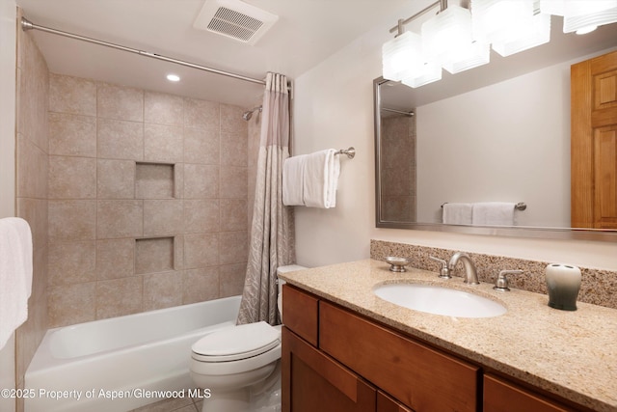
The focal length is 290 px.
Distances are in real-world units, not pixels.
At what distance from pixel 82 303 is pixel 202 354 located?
1462 mm

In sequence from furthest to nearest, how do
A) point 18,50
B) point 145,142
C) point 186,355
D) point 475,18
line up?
1. point 145,142
2. point 186,355
3. point 18,50
4. point 475,18

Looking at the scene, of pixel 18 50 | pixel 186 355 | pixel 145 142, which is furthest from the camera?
pixel 145 142

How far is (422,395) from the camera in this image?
0.69m

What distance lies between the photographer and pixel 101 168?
2338 millimetres

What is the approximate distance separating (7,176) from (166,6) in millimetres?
1086

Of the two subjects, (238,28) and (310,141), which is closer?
(238,28)

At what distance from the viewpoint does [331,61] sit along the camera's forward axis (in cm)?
192

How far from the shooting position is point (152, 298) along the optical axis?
2541 millimetres

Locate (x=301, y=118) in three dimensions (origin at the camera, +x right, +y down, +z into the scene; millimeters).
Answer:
(-56, -674, 2217)

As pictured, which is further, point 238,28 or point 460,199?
point 238,28

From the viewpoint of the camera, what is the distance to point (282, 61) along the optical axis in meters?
1.99

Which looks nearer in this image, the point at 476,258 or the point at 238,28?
the point at 476,258

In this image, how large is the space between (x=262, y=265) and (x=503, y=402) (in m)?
1.72

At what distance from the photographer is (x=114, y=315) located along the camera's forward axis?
2381mm

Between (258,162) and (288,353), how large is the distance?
4.50ft

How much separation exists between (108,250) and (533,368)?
2.75m

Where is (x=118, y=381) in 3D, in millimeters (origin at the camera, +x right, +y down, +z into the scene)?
(-1151, 1060, 1744)

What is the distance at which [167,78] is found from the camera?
2264mm

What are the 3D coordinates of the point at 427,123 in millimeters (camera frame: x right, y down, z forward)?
(564, -388, 1367)

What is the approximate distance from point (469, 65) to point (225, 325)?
89.1 inches

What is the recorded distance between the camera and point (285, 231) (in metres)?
2.19

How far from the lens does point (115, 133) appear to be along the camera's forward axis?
7.80 feet
